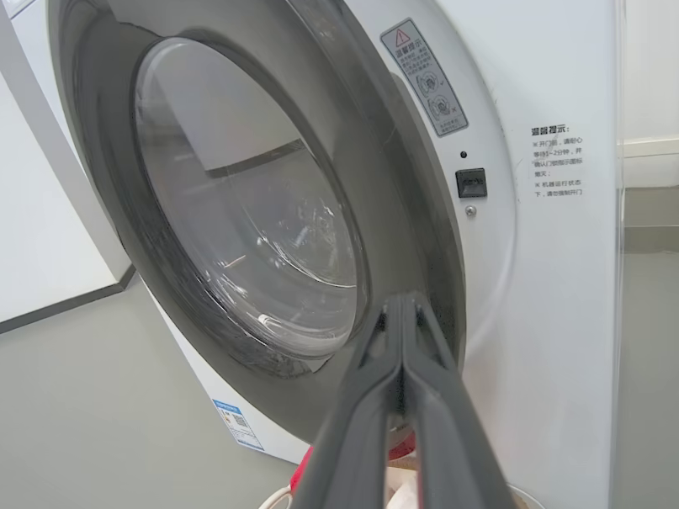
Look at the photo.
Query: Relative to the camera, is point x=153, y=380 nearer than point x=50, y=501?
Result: No.
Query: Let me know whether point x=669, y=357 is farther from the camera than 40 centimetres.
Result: Yes.
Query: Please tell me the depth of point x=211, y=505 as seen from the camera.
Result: About 72.2 centimetres.
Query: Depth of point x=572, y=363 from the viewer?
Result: About 31.4 centimetres.
